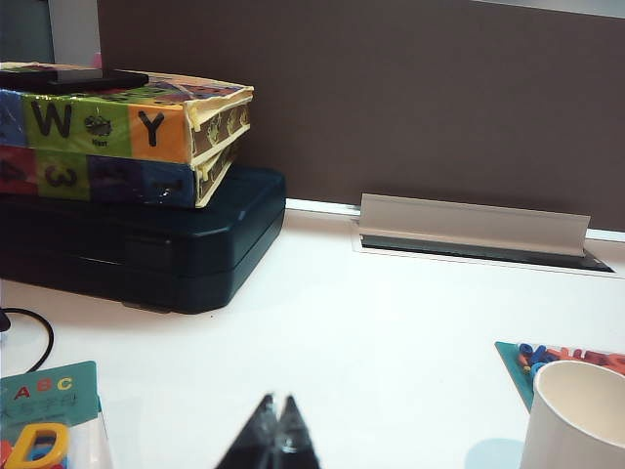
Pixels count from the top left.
Input: Compared with the jaws, is the paper cup at (x=576, y=430) on the left or the right?
Output: right
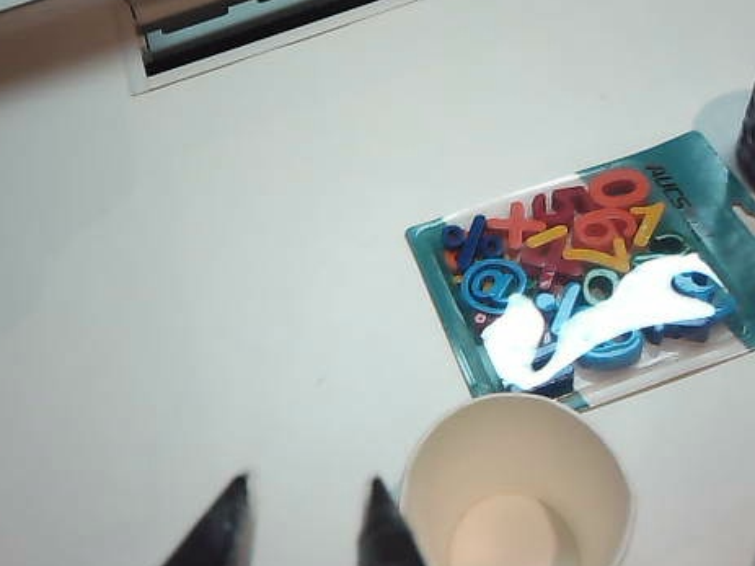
Input: Compared with the jaws, is the paper cup at (x=516, y=493) on the left or the right?
Output: right
